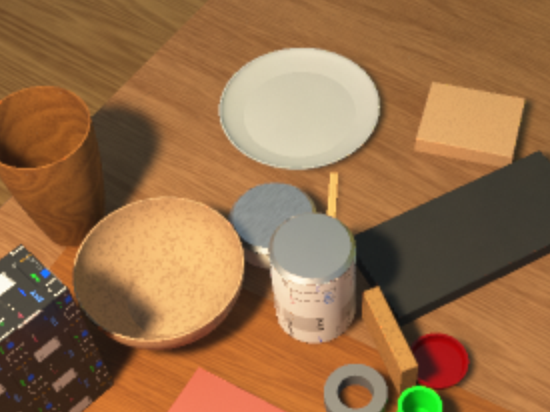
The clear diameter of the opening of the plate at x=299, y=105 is 0.168 m.
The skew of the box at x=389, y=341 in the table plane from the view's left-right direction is 70 degrees.
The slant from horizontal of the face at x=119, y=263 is 47 degrees.
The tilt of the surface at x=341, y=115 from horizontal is 0 degrees.
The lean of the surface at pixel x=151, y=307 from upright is 90 degrees.
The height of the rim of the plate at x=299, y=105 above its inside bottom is 0.012 m.
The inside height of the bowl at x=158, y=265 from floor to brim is 0.059 m.
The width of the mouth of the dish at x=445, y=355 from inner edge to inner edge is 0.050 m.
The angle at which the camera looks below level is 54 degrees.
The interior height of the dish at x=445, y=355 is 0.009 m.
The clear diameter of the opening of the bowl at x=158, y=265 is 0.150 m.
